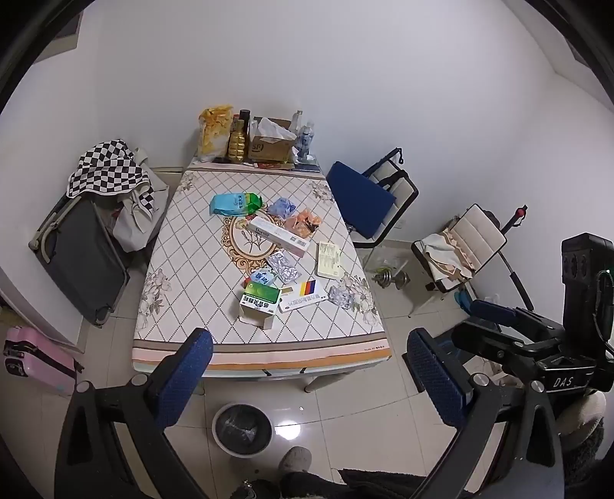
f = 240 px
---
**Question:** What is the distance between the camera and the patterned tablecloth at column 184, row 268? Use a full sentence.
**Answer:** The camera is separated from the patterned tablecloth at column 184, row 268 by 0.64 meters.

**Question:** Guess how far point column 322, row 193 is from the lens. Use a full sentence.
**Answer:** Relative to the camera, point column 322, row 193 sits at a depth of 1.08 meters.

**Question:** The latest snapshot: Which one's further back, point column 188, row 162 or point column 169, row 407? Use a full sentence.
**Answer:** Of the two, point column 188, row 162 and point column 169, row 407, the farther is point column 188, row 162.

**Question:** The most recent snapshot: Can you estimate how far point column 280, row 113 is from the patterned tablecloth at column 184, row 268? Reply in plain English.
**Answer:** Straight-line distance, the patterned tablecloth at column 184, row 268 to point column 280, row 113: 0.97 meters.

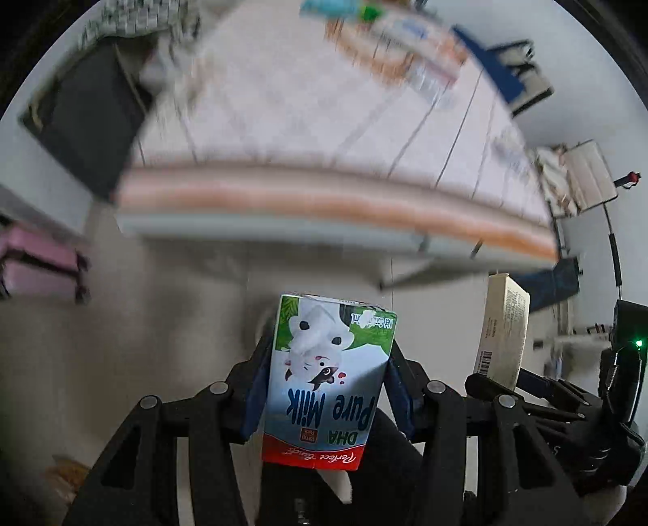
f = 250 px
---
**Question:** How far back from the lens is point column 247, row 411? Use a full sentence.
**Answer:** The picture puts point column 247, row 411 at a depth of 0.07 meters.

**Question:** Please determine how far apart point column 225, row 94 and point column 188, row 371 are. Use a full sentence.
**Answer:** In the real scene, point column 225, row 94 and point column 188, row 371 are separated by 0.77 meters, point to point.

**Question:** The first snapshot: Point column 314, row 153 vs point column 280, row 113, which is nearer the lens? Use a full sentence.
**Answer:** Out of point column 314, row 153 and point column 280, row 113, closest to the camera is point column 280, row 113.

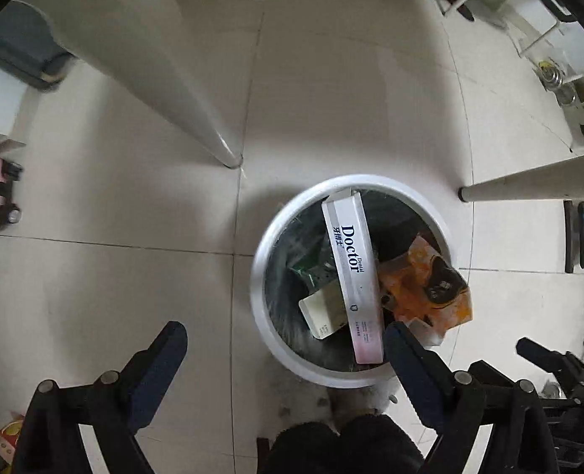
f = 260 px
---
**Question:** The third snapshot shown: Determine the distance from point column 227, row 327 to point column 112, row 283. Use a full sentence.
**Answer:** The actual distance between point column 227, row 327 and point column 112, row 283 is close to 0.24 meters.

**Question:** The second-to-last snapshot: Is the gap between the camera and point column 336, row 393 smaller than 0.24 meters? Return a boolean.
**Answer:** True

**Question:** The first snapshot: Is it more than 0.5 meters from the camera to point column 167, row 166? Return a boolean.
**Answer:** True

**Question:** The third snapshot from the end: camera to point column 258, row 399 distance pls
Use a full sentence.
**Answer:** As far as I can tell, point column 258, row 399 is 1.08 meters from the camera.

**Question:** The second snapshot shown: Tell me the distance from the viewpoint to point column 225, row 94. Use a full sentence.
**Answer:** The distance between the lens and point column 225, row 94 is 0.21 meters.

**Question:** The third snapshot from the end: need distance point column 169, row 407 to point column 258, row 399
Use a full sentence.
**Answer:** The vector from point column 169, row 407 to point column 258, row 399 has a length of 1.23 meters.

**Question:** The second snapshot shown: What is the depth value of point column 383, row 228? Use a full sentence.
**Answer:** The depth of point column 383, row 228 is 0.20 meters.

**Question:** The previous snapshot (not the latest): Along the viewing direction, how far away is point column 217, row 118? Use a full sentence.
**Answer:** Measured from the camera, point column 217, row 118 is 0.20 meters away.

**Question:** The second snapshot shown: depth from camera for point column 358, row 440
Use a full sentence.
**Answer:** In camera coordinates, point column 358, row 440 has a depth of 0.10 meters.

